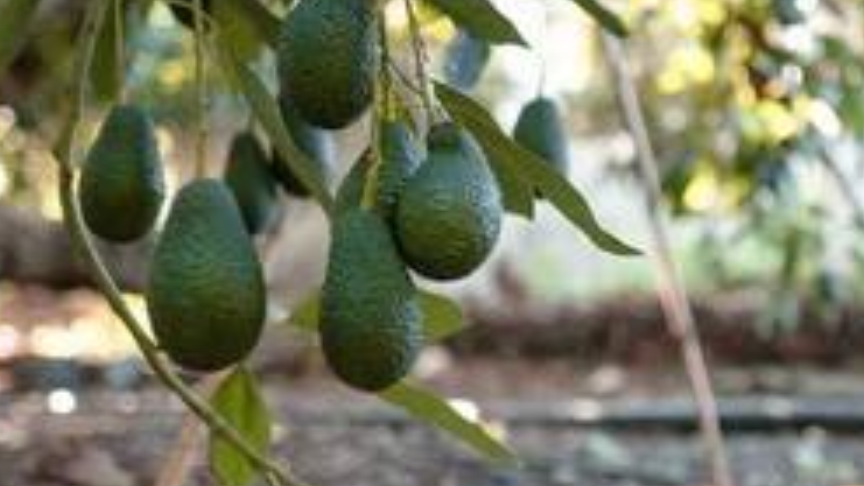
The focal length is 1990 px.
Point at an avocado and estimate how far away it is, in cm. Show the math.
Position in the image: (204, 281)
Edge pixels: (204, 180), (208, 368)
Span in the image = sqrt((208 - 204)**2 + (368 - 180)**2) = 188 px
True span ~ 10.1 cm
Depth = focal length * true span / span in the image = 1990 * 10.1 / 188 = 106.9 cm
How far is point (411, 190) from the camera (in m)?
1.061
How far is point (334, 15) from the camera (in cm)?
106.1
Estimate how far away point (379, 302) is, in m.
1.051
